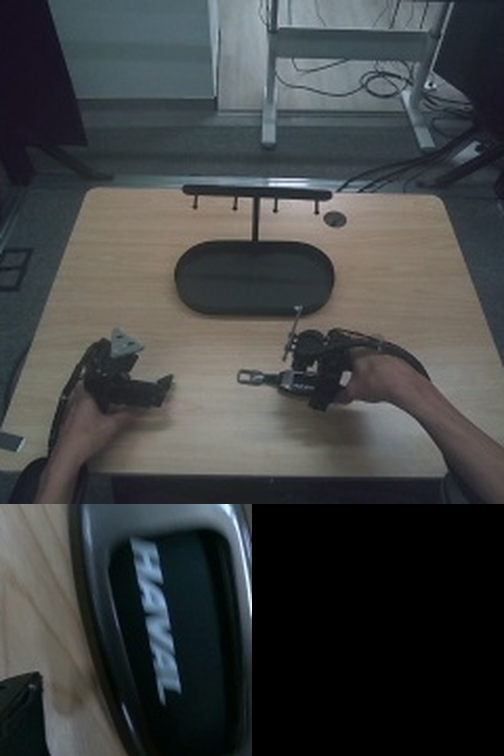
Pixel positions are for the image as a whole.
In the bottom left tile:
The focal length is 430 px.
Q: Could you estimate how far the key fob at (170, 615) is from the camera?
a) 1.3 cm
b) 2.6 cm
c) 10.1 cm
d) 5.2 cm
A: c
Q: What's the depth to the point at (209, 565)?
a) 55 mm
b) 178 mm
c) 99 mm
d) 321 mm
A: c
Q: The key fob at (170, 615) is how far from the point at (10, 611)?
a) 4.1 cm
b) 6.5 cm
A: a
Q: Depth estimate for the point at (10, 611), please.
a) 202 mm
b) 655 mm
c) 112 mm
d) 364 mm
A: c
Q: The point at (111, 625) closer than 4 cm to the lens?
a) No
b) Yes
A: a
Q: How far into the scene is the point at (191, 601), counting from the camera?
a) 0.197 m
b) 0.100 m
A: b
